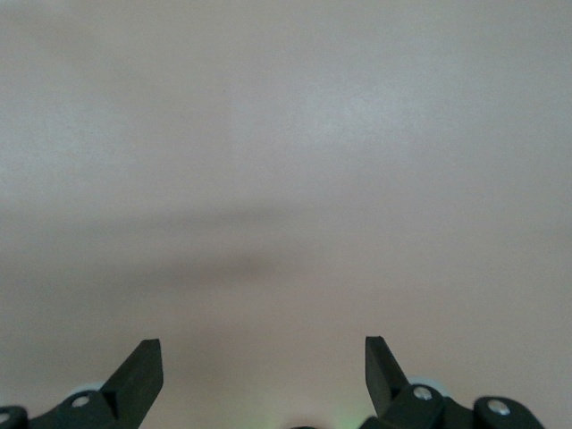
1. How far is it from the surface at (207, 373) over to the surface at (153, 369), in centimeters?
Approximately 61.0 centimeters
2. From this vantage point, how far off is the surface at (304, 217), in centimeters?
Approximately 63.2 centimeters
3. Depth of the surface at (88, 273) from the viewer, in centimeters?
Approximately 66.1 centimeters
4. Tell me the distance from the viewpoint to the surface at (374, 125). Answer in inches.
Approximately 23.7 inches
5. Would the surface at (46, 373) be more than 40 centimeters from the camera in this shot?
Yes
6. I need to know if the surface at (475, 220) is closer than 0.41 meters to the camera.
No
